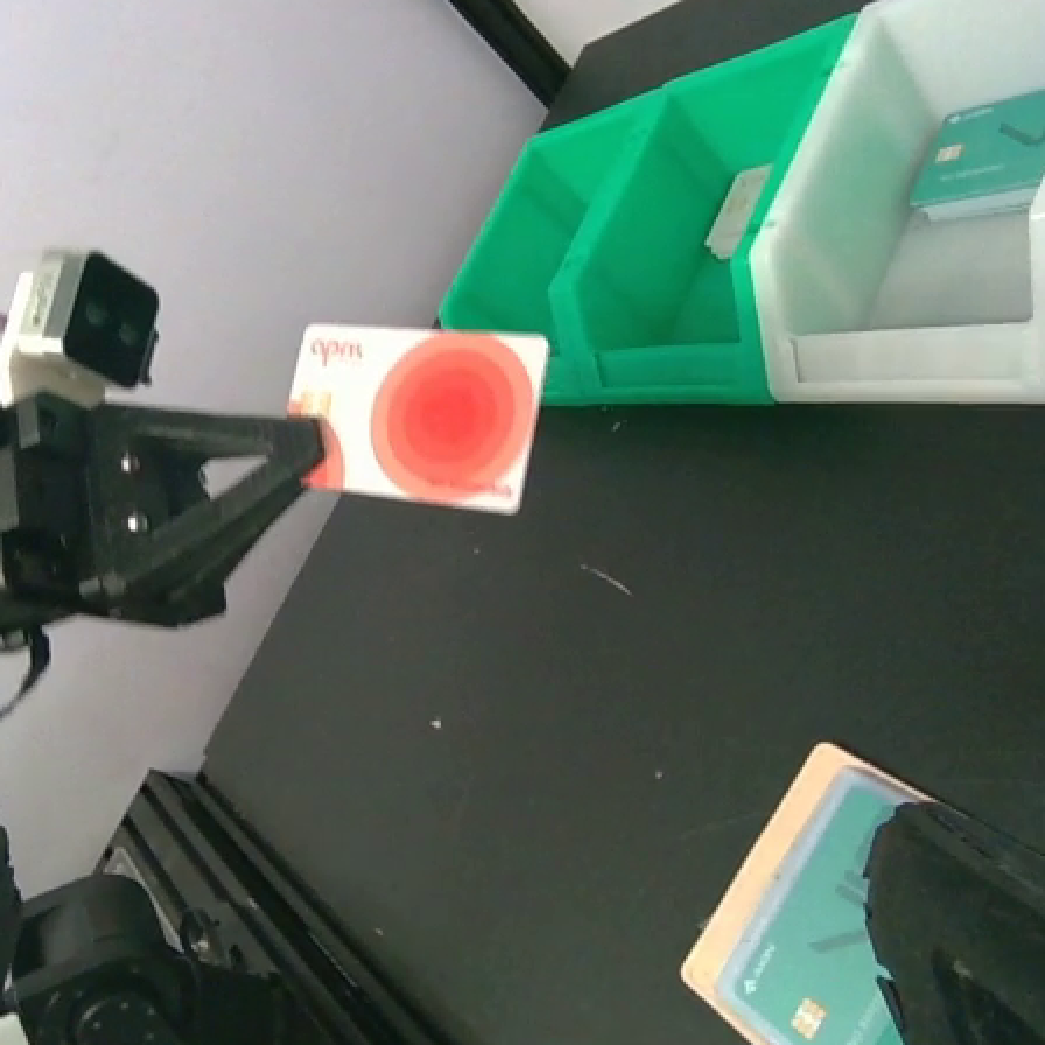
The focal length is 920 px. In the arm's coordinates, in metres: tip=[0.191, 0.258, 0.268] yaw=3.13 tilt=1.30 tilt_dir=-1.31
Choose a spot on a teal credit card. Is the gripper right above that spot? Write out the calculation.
Teal credit card: pixel (801, 976)
Going straight down, the gripper lands: right of the image
Error right in the image ~ -0.077 m
Error up in the image ~ 0.057 m
Image right, in the arm's axes = (cos(yaw), sin(yaw)) = (cos(3.13), sin(3.13)) = (-1.000, 0.012)
Image up, in the arm's axes = (-sin(yaw), cos(yaw)) = (-0.012, -1.000)
Move = error right * image right + error up * image up = -0.077 * (-1.000, 0.012) + 0.057 * (-0.012, -1.000) = (0.076, -0.058) m
Goal = tip + move = (0.191, 0.258) + (0.076, -0.058) = (0.267, 0.200) m
Distance to move = sqrt(0.076**2 + (-0.058)**2) = 0.096 m
Lined up (within 0.02 m)? 0.096 >= 0.02, so no
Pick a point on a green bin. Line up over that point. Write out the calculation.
Green bin: pixel (588, 255)
Going straight down, the gripper lands: right of the image
Error right in the image ~ -0.061 m
Error up in the image ~ 0.399 m
Image right, in the arm's axes = (cos(yaw), sin(yaw)) = (cos(3.13), sin(3.13)) = (-1.000, 0.012)
Image up, in the arm's axes = (-sin(yaw), cos(yaw)) = (-0.012, -1.000)
Move = error right * image right + error up * image up = -0.061 * (-1.000, 0.012) + 0.399 * (-0.012, -1.000) = (0.056, -0.400) m
Goal = tip + move = (0.191, 0.258) + (0.056, -0.400) = (0.247, -0.142) m
Distance to move = sqrt(0.056**2 + (-0.400)**2) = 0.404 m
Lined up already (within 0.02 m)? 0.404 >= 0.02, so no
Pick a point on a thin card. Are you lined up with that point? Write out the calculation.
Thin card: pixel (428, 416)
Going straight down, the gripper lands: right of the image
Error right in the image ~ -0.065 m
Error up in the image ~ 0.175 m
Image right, in the arm's axes = (cos(yaw), sin(yaw)) = (cos(3.13), sin(3.13)) = (-1.000, 0.012)
Image up, in the arm's axes = (-sin(yaw), cos(yaw)) = (-0.012, -1.000)
Move = error right * image right + error up * image up = -0.065 * (-1.000, 0.012) + 0.175 * (-0.012, -1.000) = (0.063, -0.176) m
Goal = tip + move = (0.191, 0.258) + (0.063, -0.176) = (0.254, 0.082) m
Distance to move = sqrt(0.063**2 + (-0.176)**2) = 0.187 m
Lined up (within 0.02 m)? 0.187 >= 0.02, so no
